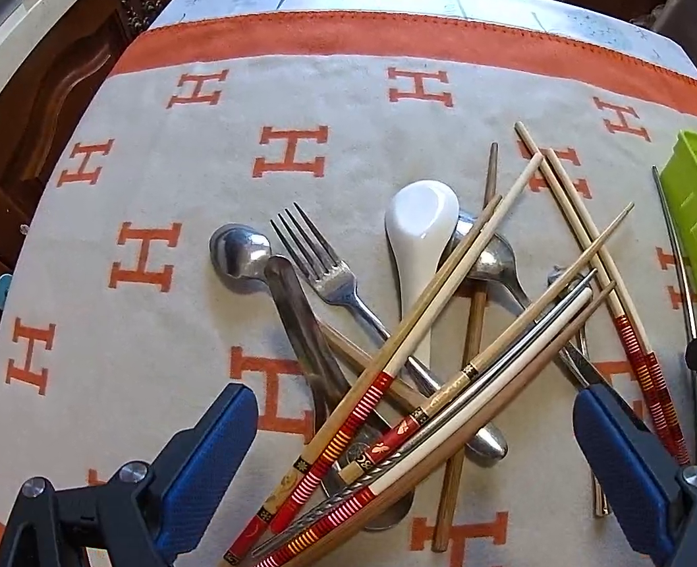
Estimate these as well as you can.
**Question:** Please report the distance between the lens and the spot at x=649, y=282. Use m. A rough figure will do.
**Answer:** 0.20m

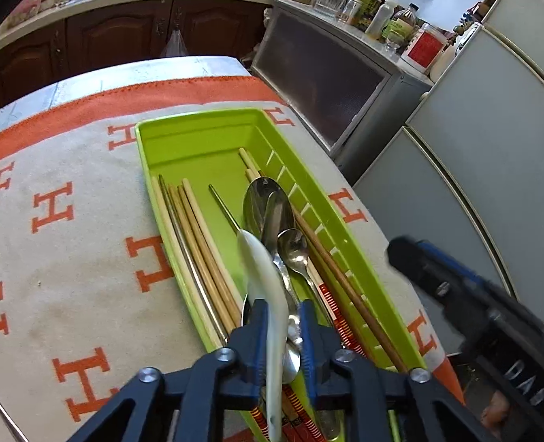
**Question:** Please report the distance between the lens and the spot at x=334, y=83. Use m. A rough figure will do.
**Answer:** 0.61m

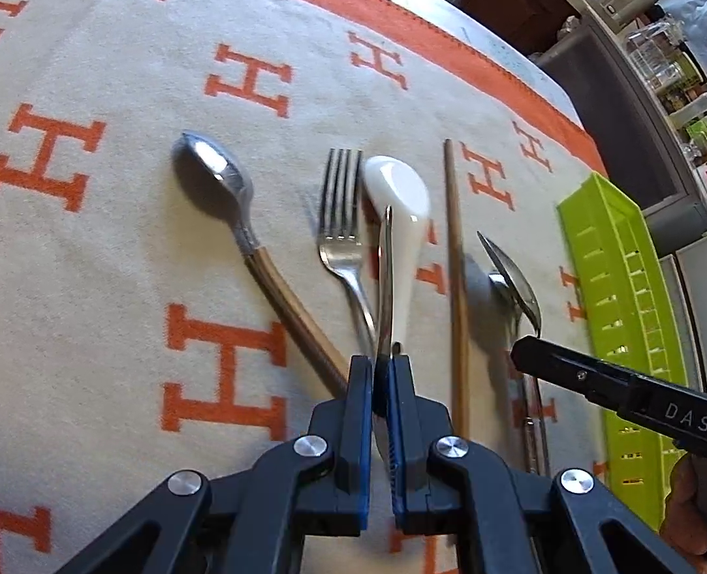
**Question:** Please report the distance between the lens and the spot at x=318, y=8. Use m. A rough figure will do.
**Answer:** 0.24m

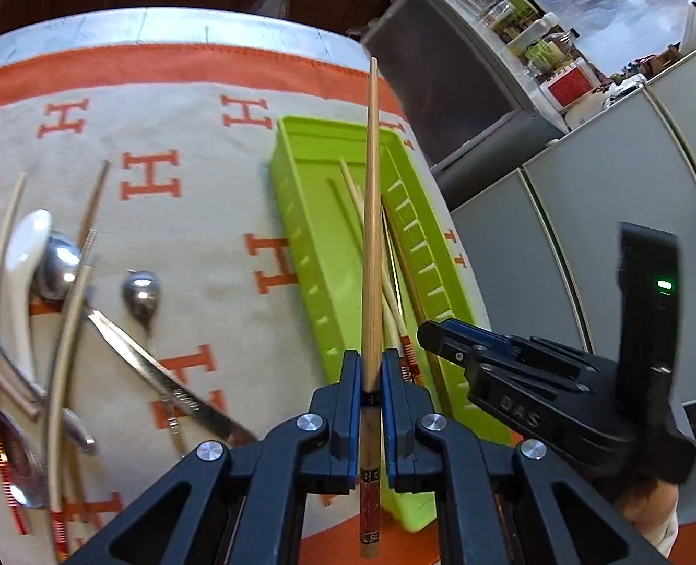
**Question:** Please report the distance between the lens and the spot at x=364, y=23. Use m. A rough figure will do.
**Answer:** 0.80m

